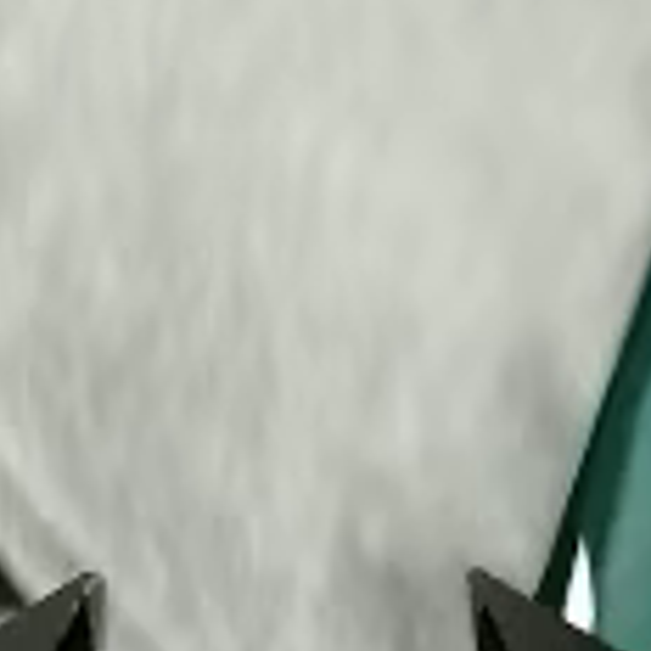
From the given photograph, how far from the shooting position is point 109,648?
0.289 metres

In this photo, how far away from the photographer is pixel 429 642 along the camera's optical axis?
251 mm

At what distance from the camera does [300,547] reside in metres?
0.263

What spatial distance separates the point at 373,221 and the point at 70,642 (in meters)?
0.124

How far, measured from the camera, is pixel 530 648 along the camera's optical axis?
0.491ft

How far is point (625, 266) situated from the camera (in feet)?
0.740

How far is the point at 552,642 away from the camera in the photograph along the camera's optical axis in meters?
0.147

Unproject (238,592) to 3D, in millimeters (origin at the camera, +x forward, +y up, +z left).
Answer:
(271, -57, 18)

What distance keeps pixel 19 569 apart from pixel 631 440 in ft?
0.492

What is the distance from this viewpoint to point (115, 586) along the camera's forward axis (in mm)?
287

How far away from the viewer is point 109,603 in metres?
0.288

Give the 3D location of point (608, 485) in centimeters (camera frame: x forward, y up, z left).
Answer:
(23.1, -2.8, -5.0)

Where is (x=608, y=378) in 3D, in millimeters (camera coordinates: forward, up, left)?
(229, -9, -49)

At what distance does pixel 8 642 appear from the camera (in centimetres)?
13.7
